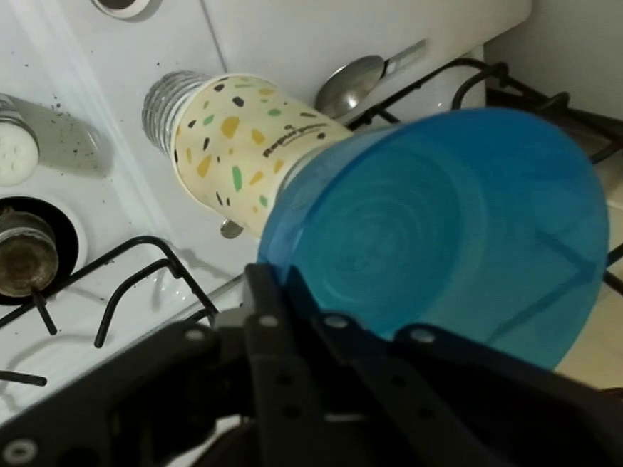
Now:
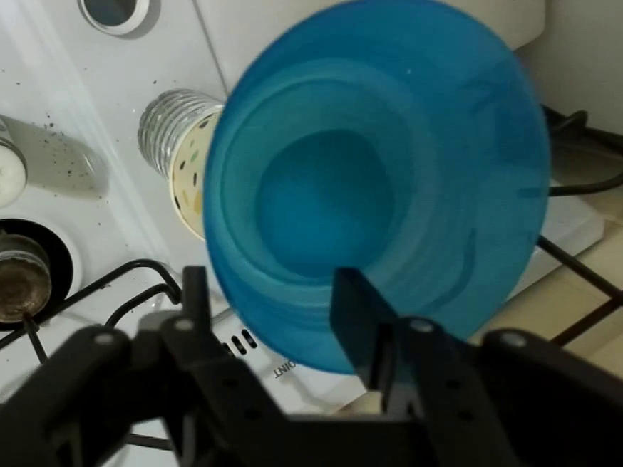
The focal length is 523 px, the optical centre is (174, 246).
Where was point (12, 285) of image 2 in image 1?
[21, 260]
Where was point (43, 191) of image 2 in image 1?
[50, 170]
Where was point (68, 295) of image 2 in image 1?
[73, 270]
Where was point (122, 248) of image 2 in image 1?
[125, 224]
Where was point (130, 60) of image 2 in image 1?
[135, 43]
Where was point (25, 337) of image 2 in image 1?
[34, 311]
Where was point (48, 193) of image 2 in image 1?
[55, 172]
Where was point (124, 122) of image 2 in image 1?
[128, 102]
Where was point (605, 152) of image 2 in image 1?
[586, 132]
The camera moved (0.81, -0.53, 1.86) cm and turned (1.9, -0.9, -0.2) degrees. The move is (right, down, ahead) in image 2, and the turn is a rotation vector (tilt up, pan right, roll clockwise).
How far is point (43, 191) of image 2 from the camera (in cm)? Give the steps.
In image 1: (50, 170)
Lens distortion: small
Corrected for the turn = (50, 170) rotated by (-1.9, 0.9, 0.2) degrees = (59, 187)
Disparity in x = 59 − 43 = 16 px
Pixels from centre = 59 − 174 = -115 px
Depth = (focal length × move right − pixels from centre × move ahead) / disparity = (523 × 0.81 − (-115) × 1.86) / 16 = (423.63 − (-213.9)) / 16 = 637.53 / 16 = 39.8 cm
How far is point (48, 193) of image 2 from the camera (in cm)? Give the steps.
In image 1: (55, 172)
Lens distortion: small
Corrected for the turn = (55, 172) rotated by (-1.9, 0.9, 0.2) degrees = (64, 189)
Disparity in x = 64 − 48 = 16 px
Pixels from centre = 64 − 174 = -110 px
Depth = (focal length × move right − pixels from centre × move ahead) / disparity = (523 × 0.81 − (-110) × 1.86) / 16 = (423.63 − (-204.6)) / 16 = 628.23 / 16 = 39.3 cm
